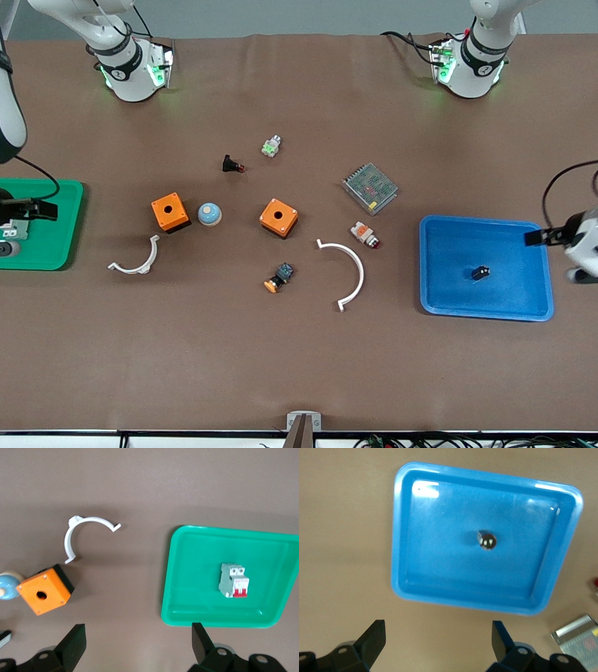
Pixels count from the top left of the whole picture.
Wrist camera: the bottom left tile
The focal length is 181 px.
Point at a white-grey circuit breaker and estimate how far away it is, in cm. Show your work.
Location: (234, 580)
Edge pixels: (231, 597), (236, 564)
Size in pixels = √((236 - 231)² + (597 - 564)²) = 33 px
Actual size ≈ 7.9 cm
Depth = focal length × actual size / size in pixels = 181 × 7.9 / 33 = 43.3 cm
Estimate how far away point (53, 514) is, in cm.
38.4
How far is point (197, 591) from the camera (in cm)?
47.6
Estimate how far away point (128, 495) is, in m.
0.382
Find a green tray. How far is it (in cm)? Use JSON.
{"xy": [196, 587], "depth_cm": 47.2}
